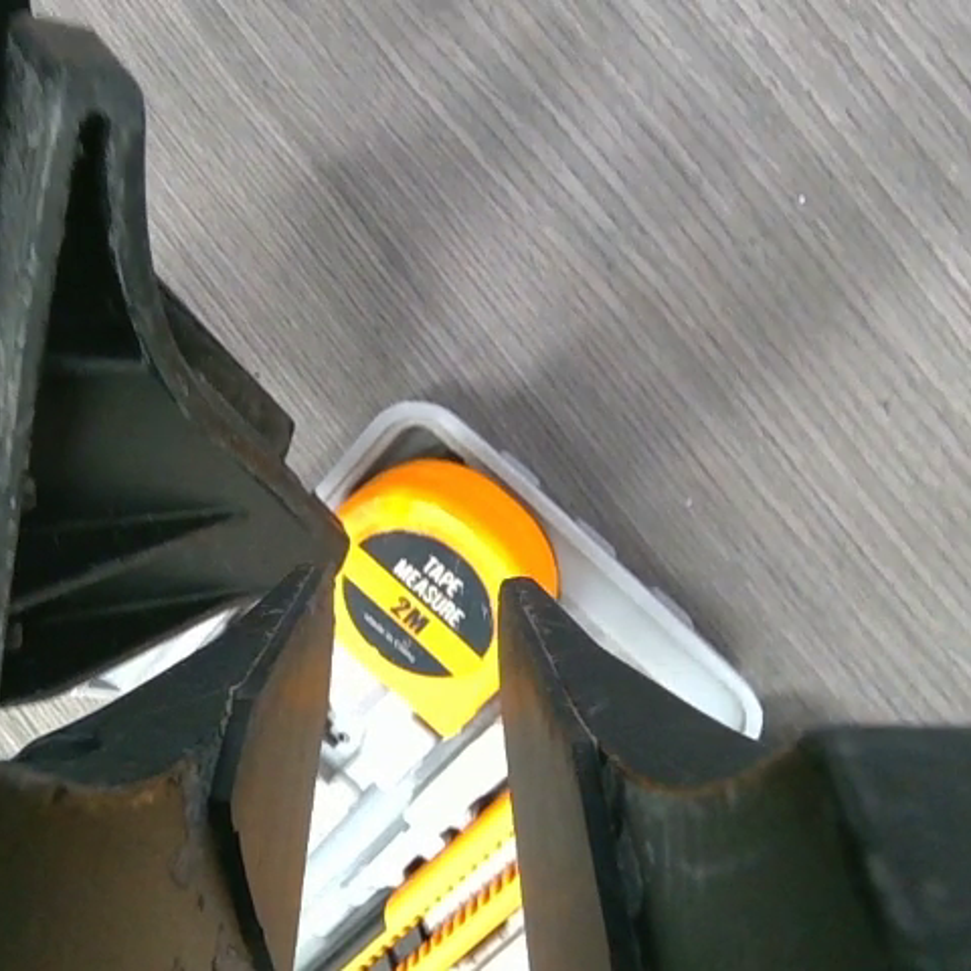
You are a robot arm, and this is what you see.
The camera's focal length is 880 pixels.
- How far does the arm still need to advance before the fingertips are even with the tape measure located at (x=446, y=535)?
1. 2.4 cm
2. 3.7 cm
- 2.
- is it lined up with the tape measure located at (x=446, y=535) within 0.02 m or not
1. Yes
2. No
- 2.
